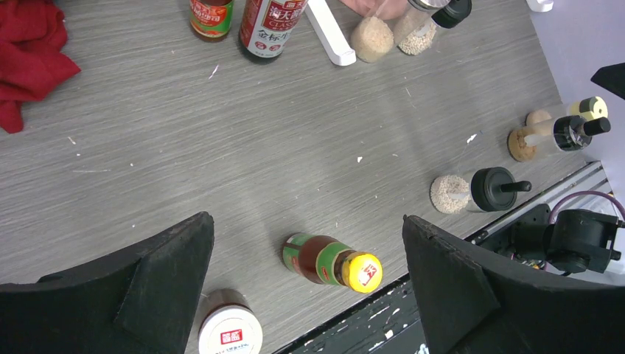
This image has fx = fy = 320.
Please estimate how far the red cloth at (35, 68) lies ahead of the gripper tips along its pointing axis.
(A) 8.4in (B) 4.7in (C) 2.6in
(A)
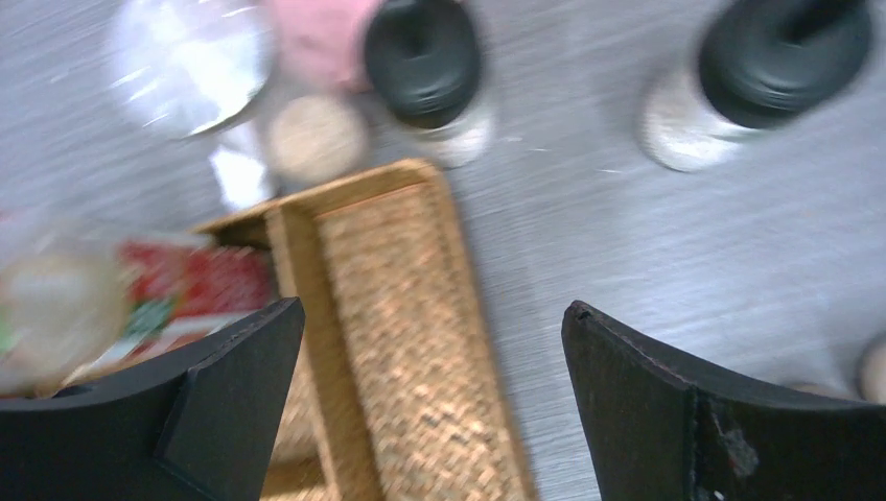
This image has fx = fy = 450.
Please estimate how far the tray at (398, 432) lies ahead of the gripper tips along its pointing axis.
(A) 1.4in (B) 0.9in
(B)
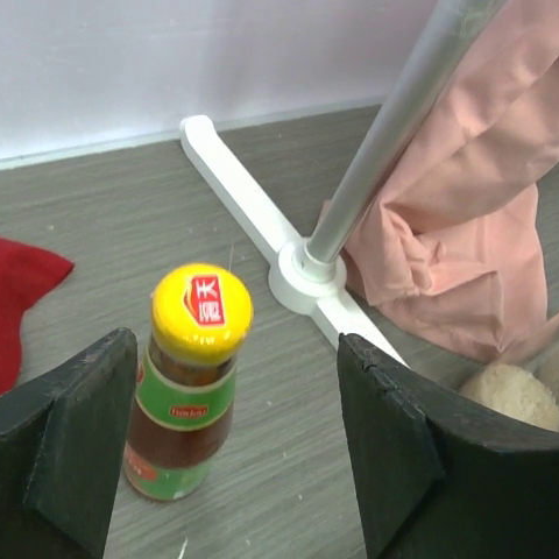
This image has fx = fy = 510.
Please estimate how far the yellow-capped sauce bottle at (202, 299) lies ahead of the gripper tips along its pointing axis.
0.6in
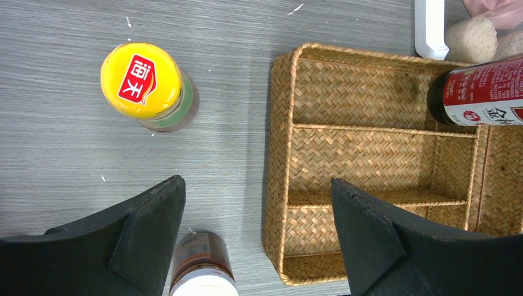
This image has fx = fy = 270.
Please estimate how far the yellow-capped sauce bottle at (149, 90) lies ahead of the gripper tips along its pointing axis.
0.3in
